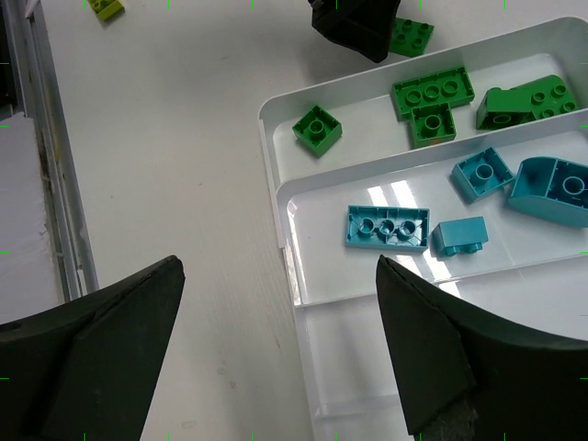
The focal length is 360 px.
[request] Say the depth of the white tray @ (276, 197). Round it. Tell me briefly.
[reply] Estimated at 30 centimeters.
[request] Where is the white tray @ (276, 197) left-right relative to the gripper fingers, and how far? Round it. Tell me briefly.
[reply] Roughly 1 centimeter to the left for the white tray @ (276, 197).
